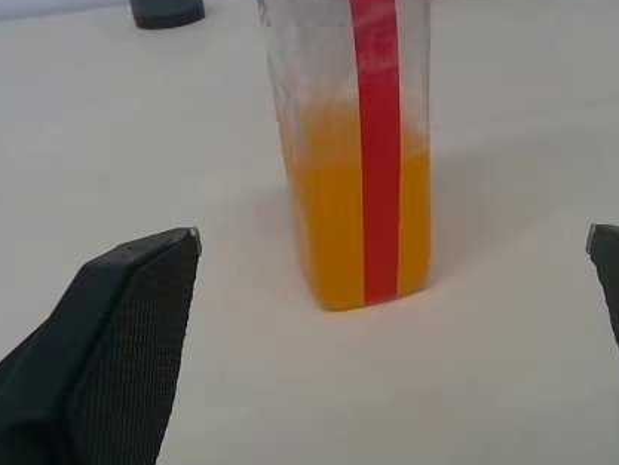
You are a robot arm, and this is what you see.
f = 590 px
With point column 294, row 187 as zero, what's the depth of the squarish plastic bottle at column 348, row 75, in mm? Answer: -25 mm
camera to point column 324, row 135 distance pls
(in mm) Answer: 174 mm
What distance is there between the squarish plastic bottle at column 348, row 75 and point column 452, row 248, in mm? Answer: 90 mm
